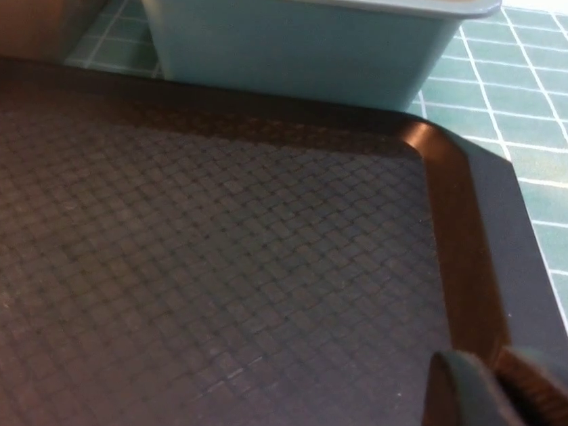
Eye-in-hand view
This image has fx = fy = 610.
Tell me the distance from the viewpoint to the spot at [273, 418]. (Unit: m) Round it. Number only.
0.24
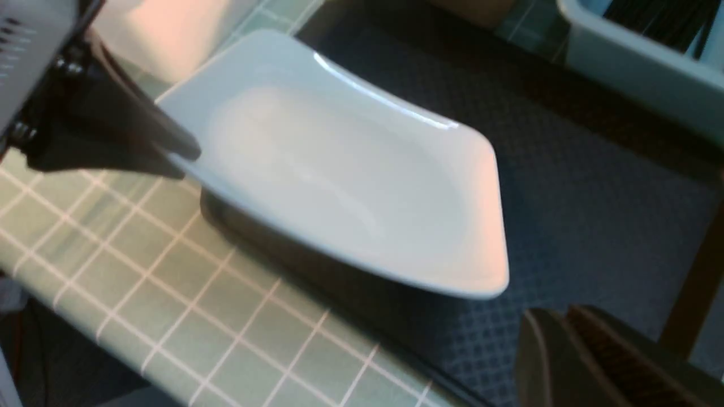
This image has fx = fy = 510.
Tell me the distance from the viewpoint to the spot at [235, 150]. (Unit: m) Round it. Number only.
0.32
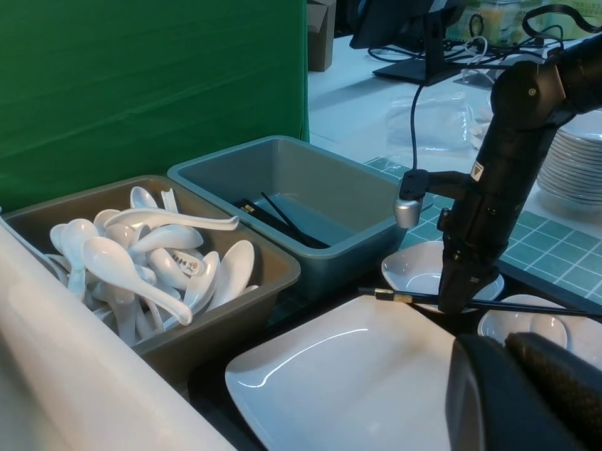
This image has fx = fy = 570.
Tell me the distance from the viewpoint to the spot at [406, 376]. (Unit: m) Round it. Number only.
0.57
